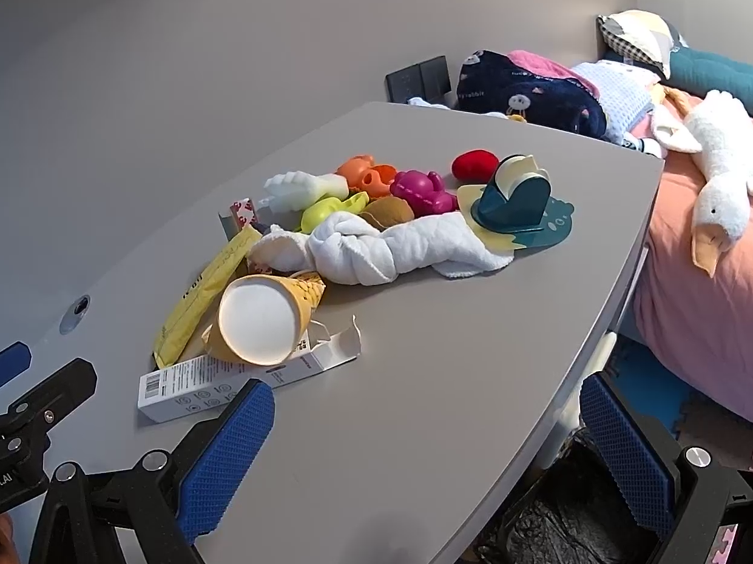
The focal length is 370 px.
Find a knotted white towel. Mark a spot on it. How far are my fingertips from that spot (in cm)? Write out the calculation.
Where the fingertips would meet: at (430, 377), depth ≈ 12.9 cm
Knotted white towel: at (347, 251), depth ≈ 25.2 cm
Ahead = object depth − fingertip depth = 25.2 − 12.9 = 12.3 cm
Right of the fingertips ≈ -5.6 cm
Down from the fingertips ≈ -5.2 cm
Straight-line distance = √(ahead² + right² + down²) = √(12.3² + (-5.6)² + (-5.2)²) = 14.5 cm
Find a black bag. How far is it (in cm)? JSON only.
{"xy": [566, 550], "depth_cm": 61.4}
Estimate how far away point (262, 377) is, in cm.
20.7
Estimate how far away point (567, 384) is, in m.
0.21
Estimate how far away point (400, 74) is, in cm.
63.2
